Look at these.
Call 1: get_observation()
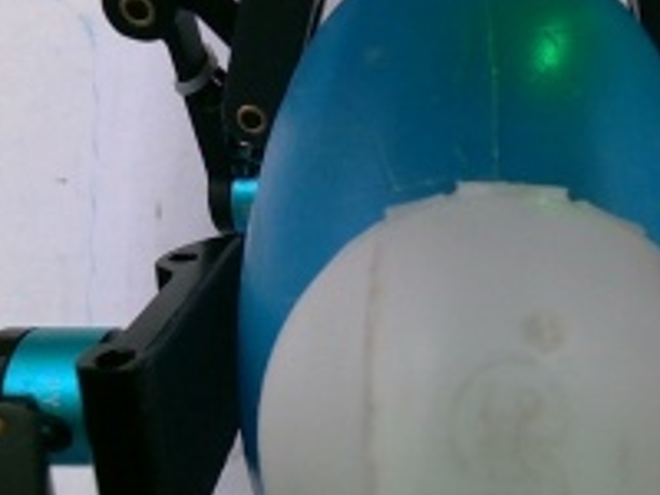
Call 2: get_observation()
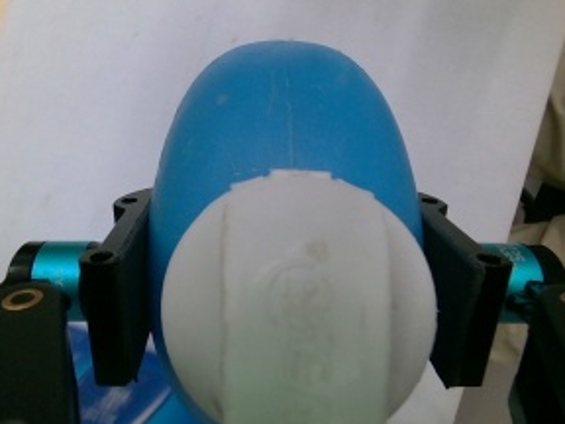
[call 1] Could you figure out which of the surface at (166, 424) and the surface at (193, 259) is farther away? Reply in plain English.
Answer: The surface at (193, 259) is further.
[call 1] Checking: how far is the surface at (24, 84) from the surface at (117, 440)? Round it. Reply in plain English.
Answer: I get 0.24 m.
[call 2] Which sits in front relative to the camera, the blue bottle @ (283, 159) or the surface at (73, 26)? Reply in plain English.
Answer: The blue bottle @ (283, 159), I think.
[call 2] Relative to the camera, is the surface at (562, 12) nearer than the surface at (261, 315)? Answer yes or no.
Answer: no
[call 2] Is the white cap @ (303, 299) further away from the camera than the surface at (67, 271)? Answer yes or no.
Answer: no
